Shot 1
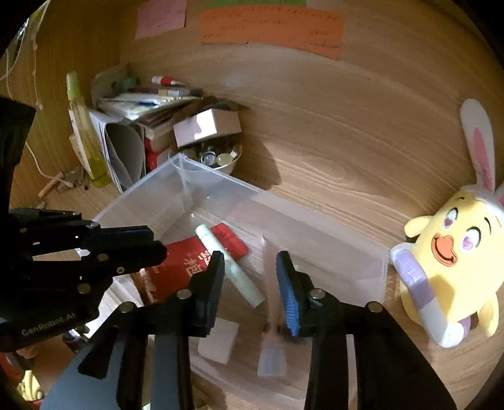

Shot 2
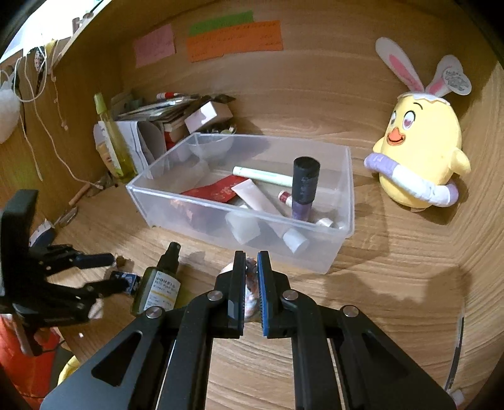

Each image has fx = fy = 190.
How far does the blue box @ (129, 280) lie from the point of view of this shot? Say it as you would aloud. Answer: eight inches
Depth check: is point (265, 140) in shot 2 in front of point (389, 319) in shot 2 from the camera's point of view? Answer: no
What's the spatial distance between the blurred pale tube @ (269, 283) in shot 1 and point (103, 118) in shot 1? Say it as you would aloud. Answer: twelve inches
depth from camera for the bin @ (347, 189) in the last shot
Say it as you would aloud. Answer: seven inches
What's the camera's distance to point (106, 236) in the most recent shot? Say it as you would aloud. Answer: ten inches
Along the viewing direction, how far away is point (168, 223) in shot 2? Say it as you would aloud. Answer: ten inches
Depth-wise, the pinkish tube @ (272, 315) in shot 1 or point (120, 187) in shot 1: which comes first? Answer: the pinkish tube @ (272, 315) in shot 1
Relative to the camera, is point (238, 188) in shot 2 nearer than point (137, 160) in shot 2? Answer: yes
